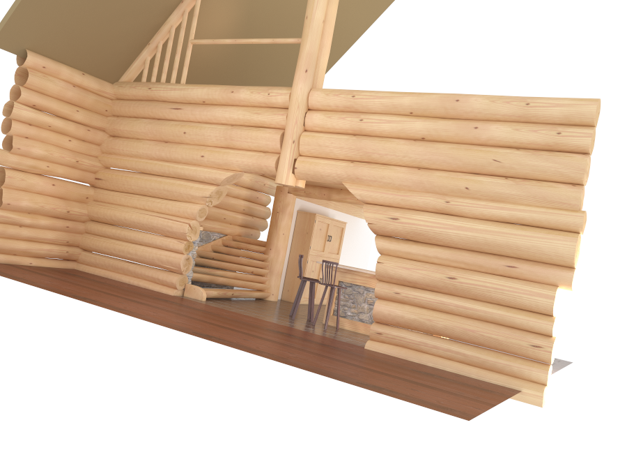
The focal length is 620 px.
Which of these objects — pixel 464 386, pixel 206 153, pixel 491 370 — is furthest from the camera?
pixel 206 153

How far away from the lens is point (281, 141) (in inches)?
471

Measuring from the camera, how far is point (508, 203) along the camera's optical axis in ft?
32.1

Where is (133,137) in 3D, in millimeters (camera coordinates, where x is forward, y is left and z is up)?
(14066, 4105, 2222)

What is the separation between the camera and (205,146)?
13015mm

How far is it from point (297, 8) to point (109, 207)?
6.97 metres

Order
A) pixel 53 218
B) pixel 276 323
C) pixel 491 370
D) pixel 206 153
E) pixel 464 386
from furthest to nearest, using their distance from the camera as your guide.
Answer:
pixel 53 218 > pixel 206 153 > pixel 276 323 > pixel 491 370 > pixel 464 386

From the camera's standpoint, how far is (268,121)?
12.2 metres

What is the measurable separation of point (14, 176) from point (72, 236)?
6.53 ft

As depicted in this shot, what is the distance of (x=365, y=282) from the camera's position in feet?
41.2

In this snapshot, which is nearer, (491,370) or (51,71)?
(491,370)

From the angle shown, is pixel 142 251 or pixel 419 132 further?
pixel 142 251

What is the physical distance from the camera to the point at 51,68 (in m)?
12.9

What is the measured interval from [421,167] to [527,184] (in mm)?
1810

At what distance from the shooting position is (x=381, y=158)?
10892 millimetres

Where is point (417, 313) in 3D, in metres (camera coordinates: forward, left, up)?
(10.18, -1.72, -1.29)

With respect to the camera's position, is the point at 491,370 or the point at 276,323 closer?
the point at 491,370

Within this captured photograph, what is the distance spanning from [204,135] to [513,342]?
734 cm

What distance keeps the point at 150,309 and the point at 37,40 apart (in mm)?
6294

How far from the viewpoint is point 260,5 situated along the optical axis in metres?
15.1

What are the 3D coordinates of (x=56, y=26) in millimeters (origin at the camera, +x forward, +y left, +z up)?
(12467, 5193, 4215)

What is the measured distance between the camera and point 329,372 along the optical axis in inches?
309

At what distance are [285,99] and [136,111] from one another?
401 cm
